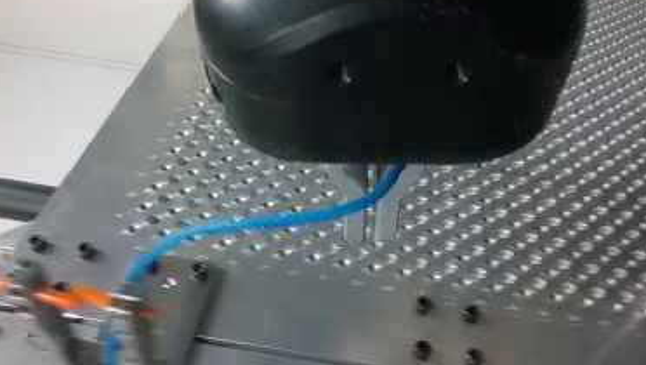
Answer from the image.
Guess how far the surface at (586, 242) is from the lens. (Unit: m)
Answer: 0.38
Is the surface at (639, 252) nearer the camera than the surface at (117, 25), or is it the reverse?
Answer: surface at (639, 252)
For the log: distance between the surface at (257, 218) and the surface at (639, 252)? (Unit: m)
Answer: 0.28
What's the range from the camera to the surface at (257, 218)? (Unit: m)
Answer: 0.37
